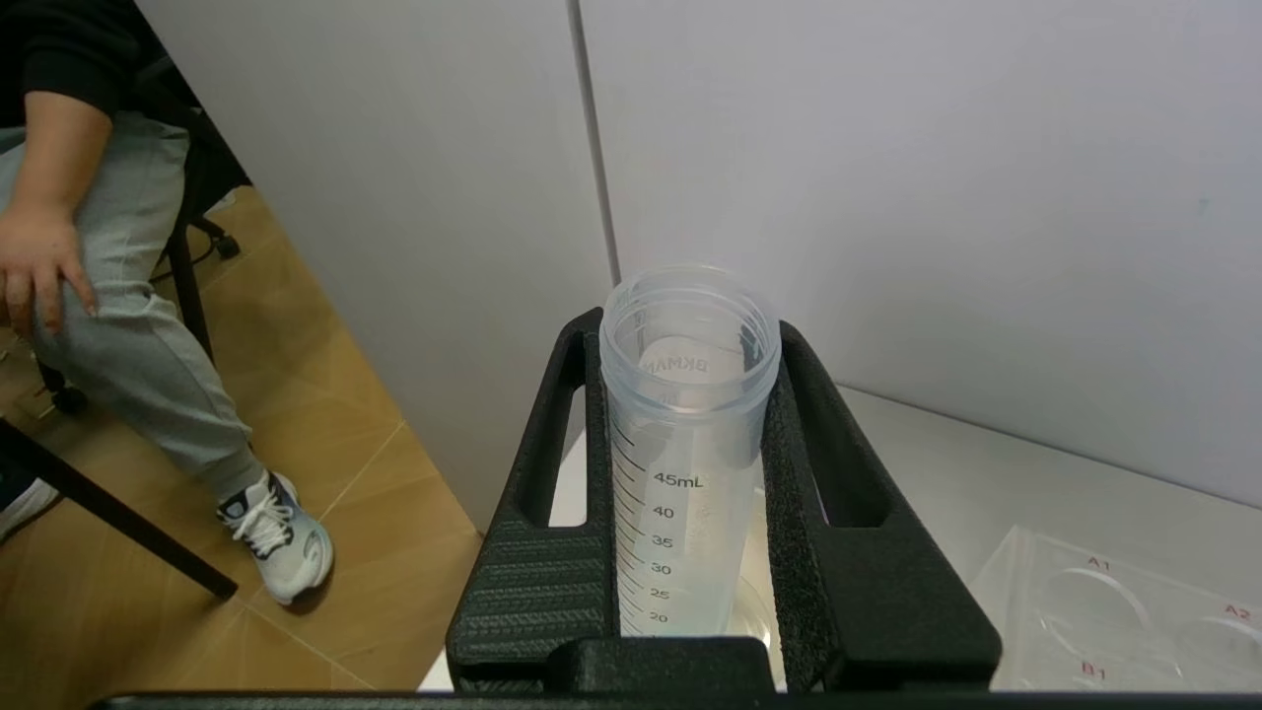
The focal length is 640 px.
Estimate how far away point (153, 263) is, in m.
1.027
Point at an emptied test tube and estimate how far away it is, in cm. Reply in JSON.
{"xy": [685, 433], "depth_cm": 10.9}
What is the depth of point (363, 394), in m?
1.491
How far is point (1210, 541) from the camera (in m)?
0.277
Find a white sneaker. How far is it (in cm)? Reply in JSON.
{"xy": [282, 537], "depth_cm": 117.7}
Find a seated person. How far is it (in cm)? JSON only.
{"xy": [99, 266], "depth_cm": 93.0}
